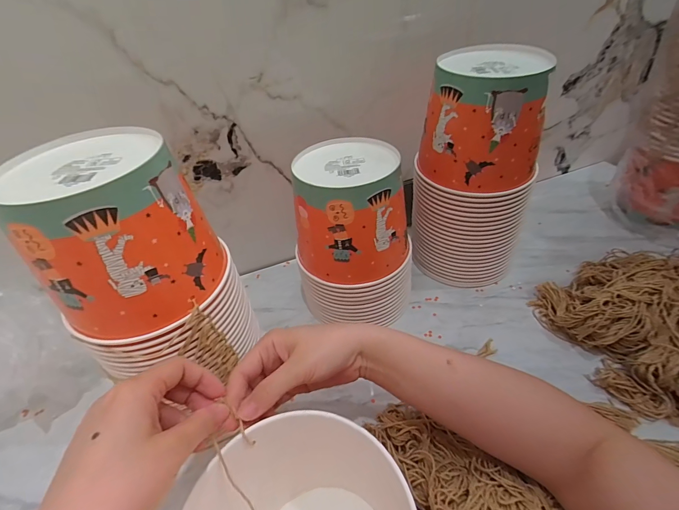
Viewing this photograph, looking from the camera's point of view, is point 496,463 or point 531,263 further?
point 531,263

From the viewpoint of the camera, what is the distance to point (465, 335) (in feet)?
1.588

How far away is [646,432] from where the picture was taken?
364mm

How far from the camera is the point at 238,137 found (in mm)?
488

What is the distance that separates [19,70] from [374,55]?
16.38 inches

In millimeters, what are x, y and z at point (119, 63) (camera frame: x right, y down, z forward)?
(-251, -217, 397)

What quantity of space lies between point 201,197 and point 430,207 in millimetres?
336

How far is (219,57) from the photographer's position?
0.429 m

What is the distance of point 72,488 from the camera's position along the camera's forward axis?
183 mm

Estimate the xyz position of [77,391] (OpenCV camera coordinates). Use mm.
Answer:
(-346, 181, 462)

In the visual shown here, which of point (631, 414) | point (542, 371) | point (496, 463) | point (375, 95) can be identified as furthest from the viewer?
point (375, 95)

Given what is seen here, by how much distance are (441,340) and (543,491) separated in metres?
0.194

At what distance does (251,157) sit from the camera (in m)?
0.509

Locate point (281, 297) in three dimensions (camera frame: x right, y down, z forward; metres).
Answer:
(-0.096, 0.070, 0.577)

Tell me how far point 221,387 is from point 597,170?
83.5 cm

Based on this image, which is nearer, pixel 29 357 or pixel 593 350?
pixel 29 357

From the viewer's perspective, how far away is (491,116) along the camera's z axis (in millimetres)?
386

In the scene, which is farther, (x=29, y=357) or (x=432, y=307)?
(x=432, y=307)

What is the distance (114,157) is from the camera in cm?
29.6

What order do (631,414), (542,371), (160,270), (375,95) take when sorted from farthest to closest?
(375,95) > (542,371) > (631,414) > (160,270)

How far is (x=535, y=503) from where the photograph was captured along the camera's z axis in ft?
1.031

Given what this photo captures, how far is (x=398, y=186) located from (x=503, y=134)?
0.430ft

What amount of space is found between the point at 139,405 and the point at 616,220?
29.31 inches
